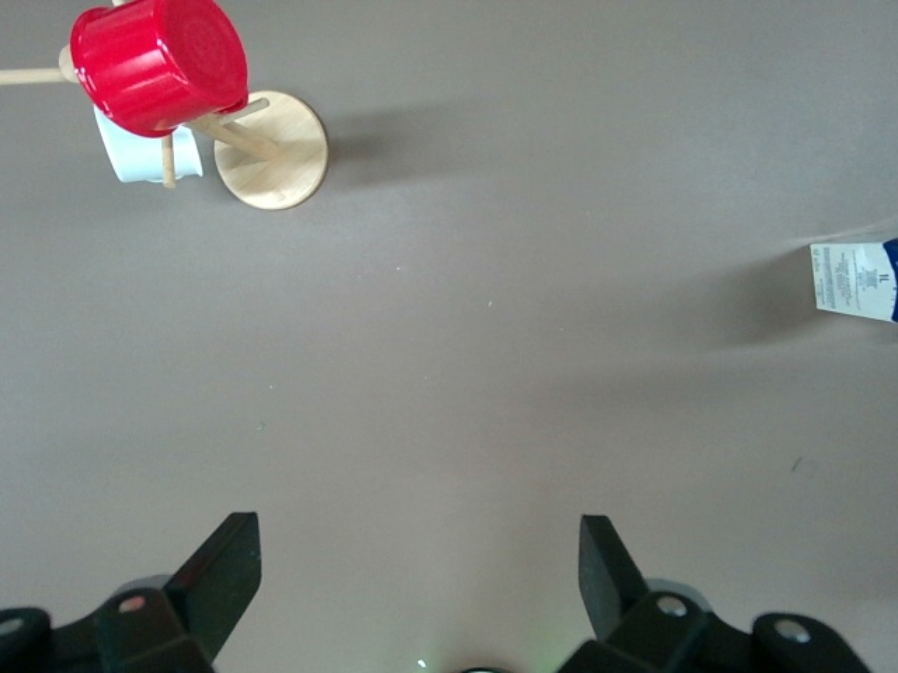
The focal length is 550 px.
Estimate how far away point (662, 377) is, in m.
0.610
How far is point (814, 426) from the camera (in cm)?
60.7
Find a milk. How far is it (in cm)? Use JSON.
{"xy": [855, 282], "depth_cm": 51.6}
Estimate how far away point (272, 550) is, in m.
0.681
